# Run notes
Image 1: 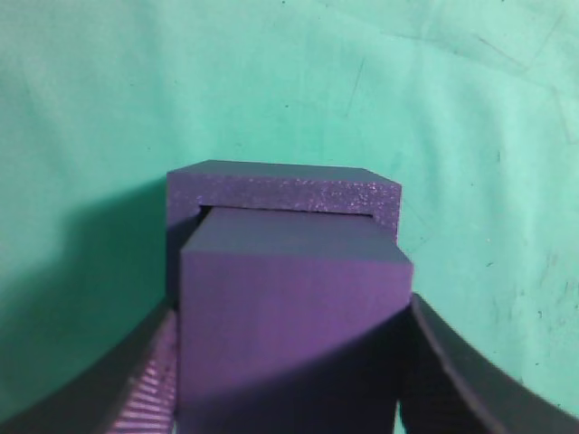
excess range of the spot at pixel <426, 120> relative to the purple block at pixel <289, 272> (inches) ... 5.5
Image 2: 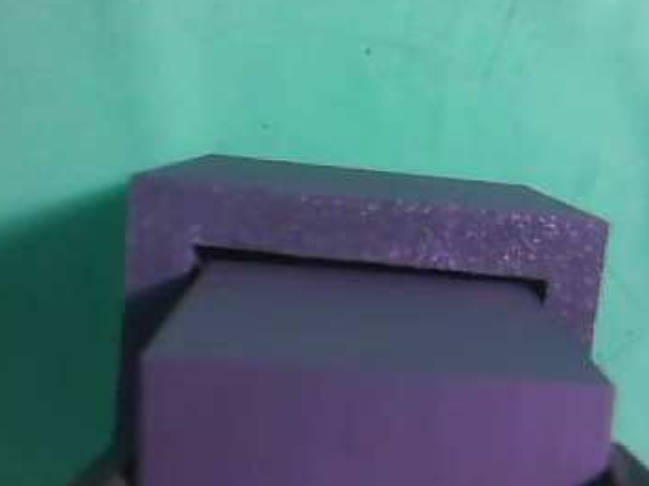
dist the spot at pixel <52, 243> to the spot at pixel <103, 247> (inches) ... 0.5
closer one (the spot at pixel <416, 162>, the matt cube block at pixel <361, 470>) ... matt cube block at pixel <361, 470>
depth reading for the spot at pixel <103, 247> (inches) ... 9.1
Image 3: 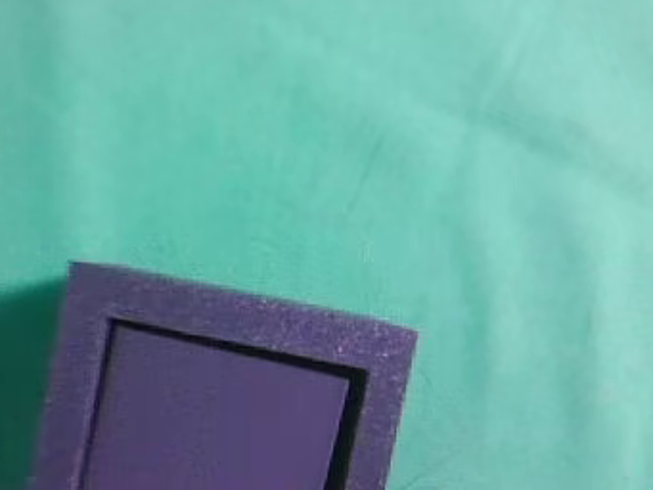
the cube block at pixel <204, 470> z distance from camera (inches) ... 8.8
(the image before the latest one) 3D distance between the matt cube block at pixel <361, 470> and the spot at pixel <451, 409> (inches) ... 0.5
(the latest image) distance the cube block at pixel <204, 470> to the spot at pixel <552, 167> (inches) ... 6.1
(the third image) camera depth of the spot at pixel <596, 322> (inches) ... 12.2
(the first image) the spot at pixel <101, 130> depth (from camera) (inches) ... 8.9
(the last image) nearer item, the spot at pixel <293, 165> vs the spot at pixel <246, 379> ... spot at pixel <246, 379>
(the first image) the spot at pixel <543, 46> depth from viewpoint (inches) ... 9.2
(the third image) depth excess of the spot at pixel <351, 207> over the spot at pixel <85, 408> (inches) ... 3.3
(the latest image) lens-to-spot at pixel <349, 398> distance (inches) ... 9.0
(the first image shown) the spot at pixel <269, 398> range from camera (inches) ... 4.1
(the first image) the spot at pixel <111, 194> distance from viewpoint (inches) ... 9.0
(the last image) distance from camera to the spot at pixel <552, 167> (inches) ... 12.2
